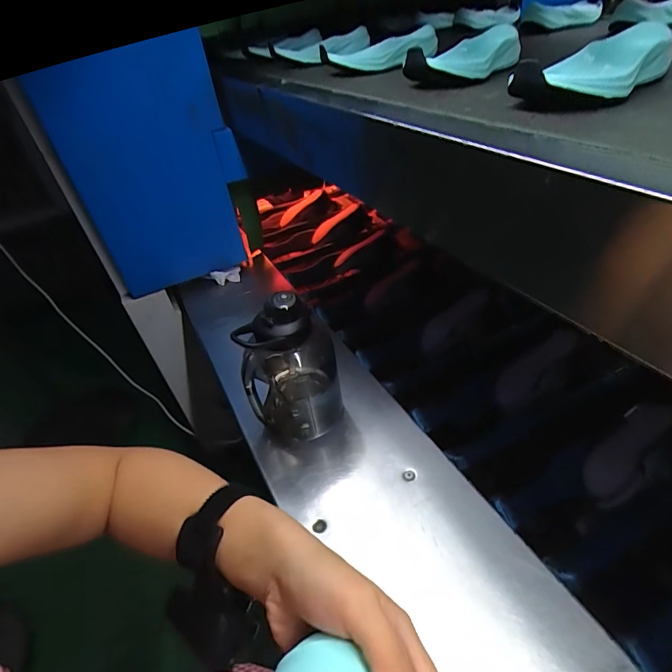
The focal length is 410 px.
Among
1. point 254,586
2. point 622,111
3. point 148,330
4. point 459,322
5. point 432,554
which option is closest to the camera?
point 254,586

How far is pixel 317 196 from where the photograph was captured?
1341 millimetres

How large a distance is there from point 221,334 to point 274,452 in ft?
1.184

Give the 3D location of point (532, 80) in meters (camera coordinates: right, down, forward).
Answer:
(0.170, -0.220, 0.358)

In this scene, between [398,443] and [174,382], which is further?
[174,382]

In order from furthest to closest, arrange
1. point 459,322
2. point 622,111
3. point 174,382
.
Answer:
point 174,382, point 459,322, point 622,111

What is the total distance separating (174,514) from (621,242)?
0.635 m

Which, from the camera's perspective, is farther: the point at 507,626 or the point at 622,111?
the point at 507,626

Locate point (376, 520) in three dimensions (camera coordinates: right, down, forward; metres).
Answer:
(0.052, 0.235, 0.512)

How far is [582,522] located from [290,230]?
1109mm

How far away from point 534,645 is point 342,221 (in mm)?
1075

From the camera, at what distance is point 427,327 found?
848 millimetres

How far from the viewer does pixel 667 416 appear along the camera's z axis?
56.9 centimetres

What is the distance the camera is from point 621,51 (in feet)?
1.325

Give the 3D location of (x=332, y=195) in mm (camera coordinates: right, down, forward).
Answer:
(-12, -471, 1401)

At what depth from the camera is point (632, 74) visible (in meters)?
0.349

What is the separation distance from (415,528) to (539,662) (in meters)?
0.172

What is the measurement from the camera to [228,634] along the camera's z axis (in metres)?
0.270

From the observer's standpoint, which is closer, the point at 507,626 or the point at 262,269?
the point at 507,626

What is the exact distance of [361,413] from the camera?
25.75 inches

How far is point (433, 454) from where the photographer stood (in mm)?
577

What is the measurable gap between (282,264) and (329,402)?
0.710m

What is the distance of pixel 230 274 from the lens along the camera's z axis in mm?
1066
